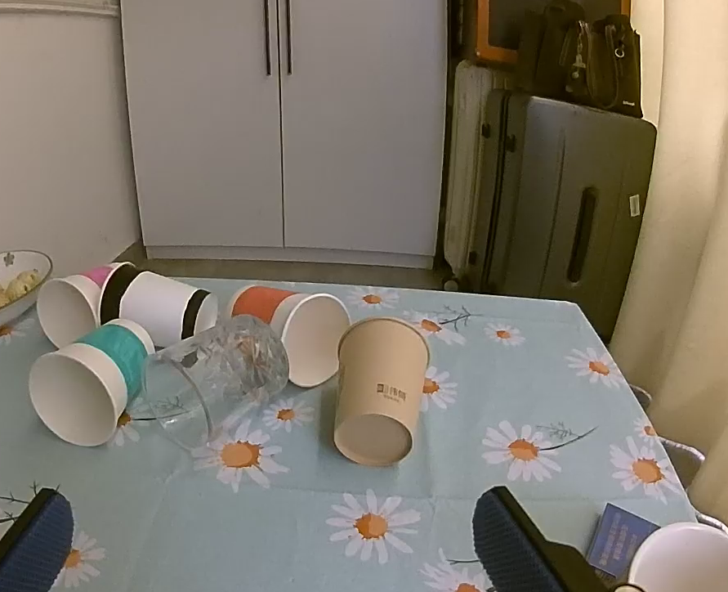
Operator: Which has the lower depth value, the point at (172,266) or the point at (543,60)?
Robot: the point at (543,60)
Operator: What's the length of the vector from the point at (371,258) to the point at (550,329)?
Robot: 1.19 m
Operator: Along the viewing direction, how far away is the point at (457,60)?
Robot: 1.37 m
